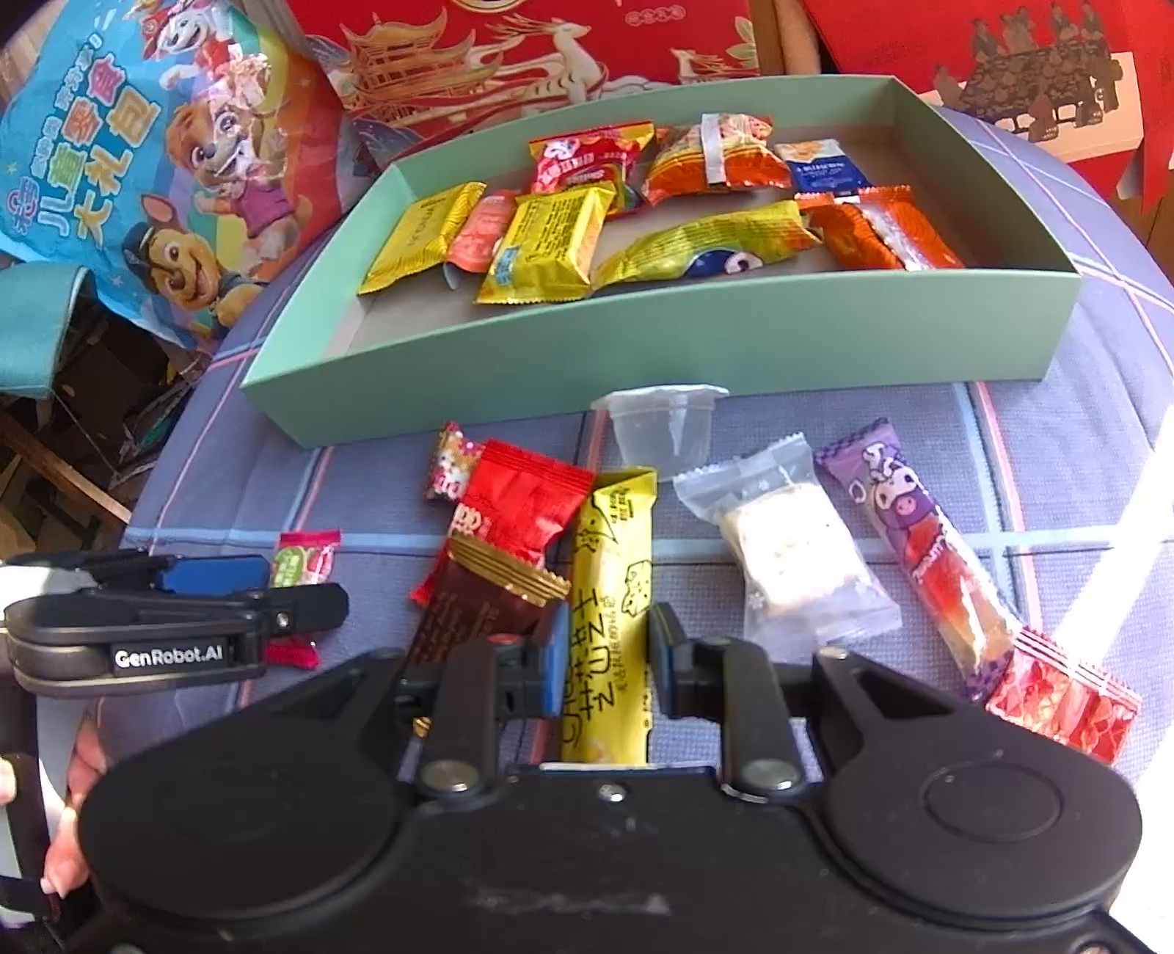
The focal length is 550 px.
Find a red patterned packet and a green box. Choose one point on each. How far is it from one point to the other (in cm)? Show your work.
Red patterned packet: at (523, 498), depth ≈ 19.2 cm
Green box: at (756, 332), depth ≈ 18.4 cm
Offset across the image ≈ 10.1 cm
Depth offset = 19.2 - 18.4 = 0.8 cm
Total distance = sqrt(offset across the image^2 + depth offset^2) = sqrt(10.1^2 + 0.8^2) = 10.1 cm
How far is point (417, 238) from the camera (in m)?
0.32
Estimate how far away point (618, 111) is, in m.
0.31
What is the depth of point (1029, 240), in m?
0.16
